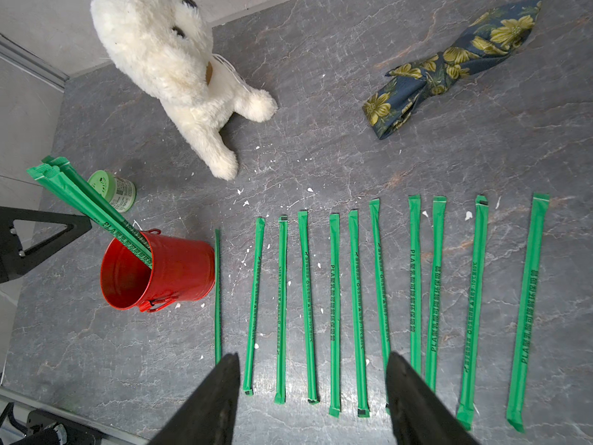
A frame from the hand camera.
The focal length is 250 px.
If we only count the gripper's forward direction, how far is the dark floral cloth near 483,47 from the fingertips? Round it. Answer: 28 cm
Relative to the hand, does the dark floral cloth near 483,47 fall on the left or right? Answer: right
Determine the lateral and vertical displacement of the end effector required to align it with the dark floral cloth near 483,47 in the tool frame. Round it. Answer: right: 19 cm, up: 13 cm
